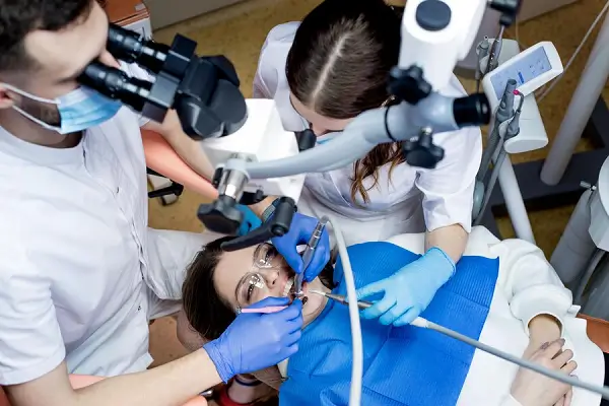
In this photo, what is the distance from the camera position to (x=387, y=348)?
5.15 feet

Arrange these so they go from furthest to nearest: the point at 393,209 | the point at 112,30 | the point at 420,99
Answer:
1. the point at 393,209
2. the point at 112,30
3. the point at 420,99

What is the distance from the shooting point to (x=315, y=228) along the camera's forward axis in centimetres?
146

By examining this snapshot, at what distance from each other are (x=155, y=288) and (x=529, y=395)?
2.99 ft

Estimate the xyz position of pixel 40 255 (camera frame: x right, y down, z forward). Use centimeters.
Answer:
(-50, 10, 134)

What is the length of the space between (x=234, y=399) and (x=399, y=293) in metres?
0.78

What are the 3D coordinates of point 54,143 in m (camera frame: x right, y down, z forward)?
(-0.47, -0.11, 1.34)

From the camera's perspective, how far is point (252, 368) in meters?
1.47

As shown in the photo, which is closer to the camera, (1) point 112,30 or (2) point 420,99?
(2) point 420,99

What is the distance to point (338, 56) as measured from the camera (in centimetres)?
132

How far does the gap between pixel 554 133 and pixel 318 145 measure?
6.10ft

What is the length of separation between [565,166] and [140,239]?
1449 millimetres

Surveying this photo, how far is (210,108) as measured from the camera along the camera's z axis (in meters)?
0.96

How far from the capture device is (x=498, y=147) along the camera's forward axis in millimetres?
1538

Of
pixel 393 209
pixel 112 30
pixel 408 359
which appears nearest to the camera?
pixel 112 30

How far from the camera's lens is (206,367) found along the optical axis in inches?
57.2

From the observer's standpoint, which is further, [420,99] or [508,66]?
[508,66]

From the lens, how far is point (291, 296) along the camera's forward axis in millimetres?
1531

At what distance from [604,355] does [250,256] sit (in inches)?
32.1

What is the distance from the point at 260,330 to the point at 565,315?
0.69 metres

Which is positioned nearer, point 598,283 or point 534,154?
point 598,283

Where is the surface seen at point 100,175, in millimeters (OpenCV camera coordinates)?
(-419, -57, 1458)

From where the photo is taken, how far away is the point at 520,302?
157cm
